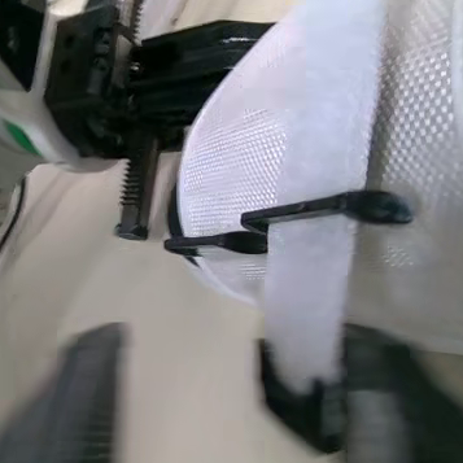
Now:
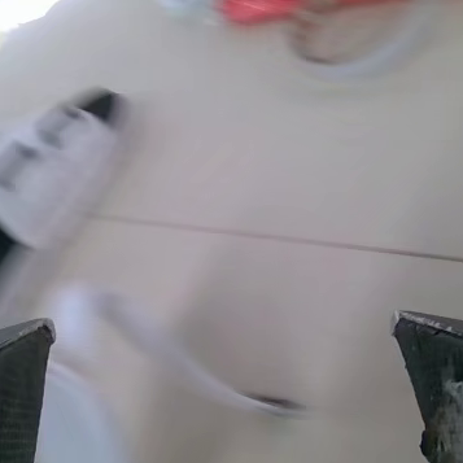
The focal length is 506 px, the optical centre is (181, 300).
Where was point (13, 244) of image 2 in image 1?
out of view
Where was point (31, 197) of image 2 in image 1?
out of view
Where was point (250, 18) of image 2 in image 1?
out of view
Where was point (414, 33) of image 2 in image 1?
out of view
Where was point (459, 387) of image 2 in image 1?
on the gripper
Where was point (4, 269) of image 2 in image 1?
out of view
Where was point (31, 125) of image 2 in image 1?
out of view
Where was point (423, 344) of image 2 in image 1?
on the gripper
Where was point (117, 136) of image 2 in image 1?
out of view
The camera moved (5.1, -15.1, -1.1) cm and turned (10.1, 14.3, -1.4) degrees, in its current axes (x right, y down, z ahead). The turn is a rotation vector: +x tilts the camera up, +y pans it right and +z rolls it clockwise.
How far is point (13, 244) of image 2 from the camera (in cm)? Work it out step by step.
Match in image 1: out of view, so can't triangulate
Depth by eye ≈ 33.4 cm
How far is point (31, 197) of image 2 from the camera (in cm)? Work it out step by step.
Match in image 1: out of view, so can't triangulate
Depth by eye ≈ 33.4 cm
